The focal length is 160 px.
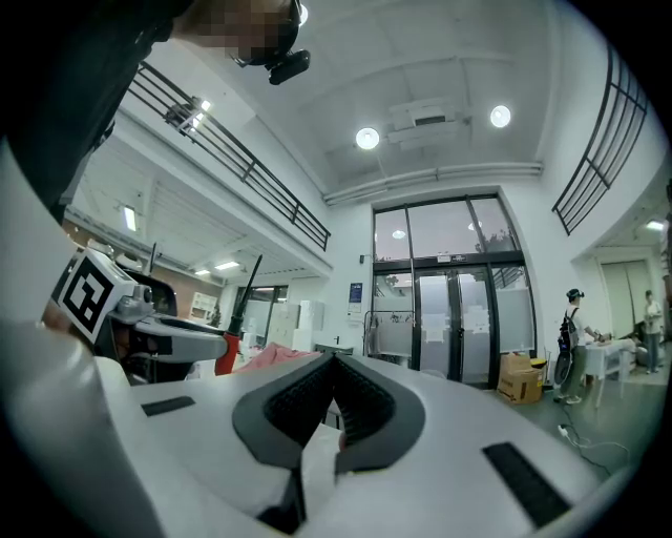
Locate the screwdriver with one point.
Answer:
(227,361)

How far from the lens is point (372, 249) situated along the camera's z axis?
3.624 m

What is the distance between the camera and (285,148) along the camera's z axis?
2.934 metres

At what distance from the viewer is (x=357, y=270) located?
3.518 m

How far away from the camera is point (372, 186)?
363.0cm

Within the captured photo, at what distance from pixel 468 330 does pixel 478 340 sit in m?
0.274

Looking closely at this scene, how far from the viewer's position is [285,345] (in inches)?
129.67

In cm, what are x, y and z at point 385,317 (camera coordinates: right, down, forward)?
(101.1, 88.9, 313.1)

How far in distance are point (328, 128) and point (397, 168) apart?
2014 millimetres

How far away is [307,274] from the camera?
4068 mm

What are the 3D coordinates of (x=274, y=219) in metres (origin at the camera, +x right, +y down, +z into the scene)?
(-0.987, -0.884, 2.369)

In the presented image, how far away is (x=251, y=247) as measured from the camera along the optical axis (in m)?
3.154

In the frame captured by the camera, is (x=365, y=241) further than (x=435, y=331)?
Yes

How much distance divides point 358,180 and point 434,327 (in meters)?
4.126

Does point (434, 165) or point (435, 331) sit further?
point (434, 165)

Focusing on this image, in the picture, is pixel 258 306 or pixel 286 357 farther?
pixel 258 306

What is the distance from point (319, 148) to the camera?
337.2 cm

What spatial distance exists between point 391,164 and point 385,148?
1.538ft
